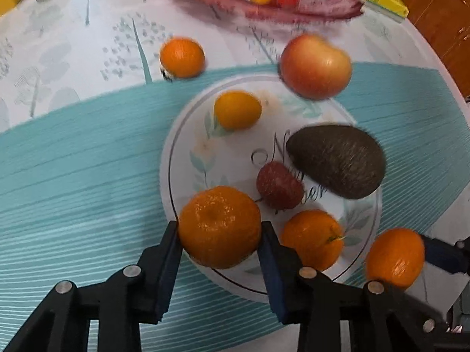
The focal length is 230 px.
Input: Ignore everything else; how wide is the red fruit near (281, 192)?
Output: 35 millimeters.
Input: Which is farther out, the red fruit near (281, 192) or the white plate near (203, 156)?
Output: The white plate.
